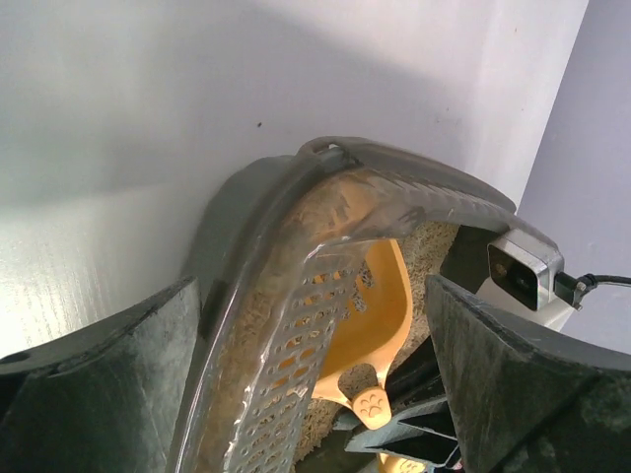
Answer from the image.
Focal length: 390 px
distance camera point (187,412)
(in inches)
6.4
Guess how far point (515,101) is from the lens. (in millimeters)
436
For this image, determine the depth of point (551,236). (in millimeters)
659
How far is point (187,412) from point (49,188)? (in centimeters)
10.6
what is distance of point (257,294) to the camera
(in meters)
0.153
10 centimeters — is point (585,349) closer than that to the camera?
yes
